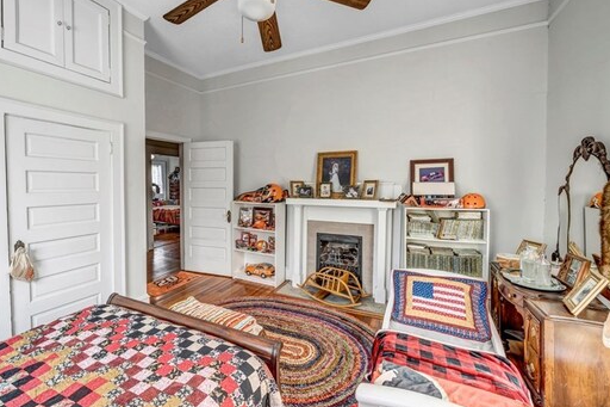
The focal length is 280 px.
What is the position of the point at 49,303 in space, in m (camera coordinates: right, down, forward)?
(-2.04, 0.79, 2.04)

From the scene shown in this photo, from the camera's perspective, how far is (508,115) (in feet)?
9.51

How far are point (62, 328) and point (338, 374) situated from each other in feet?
5.68

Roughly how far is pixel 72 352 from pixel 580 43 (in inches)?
148

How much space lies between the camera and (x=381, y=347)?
1559mm

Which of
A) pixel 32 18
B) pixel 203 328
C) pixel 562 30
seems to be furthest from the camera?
pixel 562 30

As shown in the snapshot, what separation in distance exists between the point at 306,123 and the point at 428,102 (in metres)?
1.45

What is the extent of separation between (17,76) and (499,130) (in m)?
4.18

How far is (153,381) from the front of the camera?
104 centimetres

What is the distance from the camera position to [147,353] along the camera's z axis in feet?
3.91

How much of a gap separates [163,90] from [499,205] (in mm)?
4269

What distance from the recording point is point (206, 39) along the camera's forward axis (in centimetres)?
317

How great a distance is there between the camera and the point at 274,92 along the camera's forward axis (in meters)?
3.83

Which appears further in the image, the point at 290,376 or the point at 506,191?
the point at 506,191

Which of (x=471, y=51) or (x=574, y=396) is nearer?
(x=574, y=396)

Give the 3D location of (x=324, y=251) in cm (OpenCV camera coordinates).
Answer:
(22, 60, 360)

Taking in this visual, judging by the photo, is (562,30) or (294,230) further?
(294,230)

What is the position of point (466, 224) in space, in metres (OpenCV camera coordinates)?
(1.59, 0.20, 2.94)

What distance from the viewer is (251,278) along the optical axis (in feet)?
12.6

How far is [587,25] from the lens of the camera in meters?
2.12

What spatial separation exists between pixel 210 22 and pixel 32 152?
210cm

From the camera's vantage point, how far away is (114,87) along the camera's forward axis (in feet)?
7.83

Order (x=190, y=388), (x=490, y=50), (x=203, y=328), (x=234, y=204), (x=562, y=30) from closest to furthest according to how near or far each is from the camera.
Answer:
(x=190, y=388), (x=203, y=328), (x=562, y=30), (x=490, y=50), (x=234, y=204)
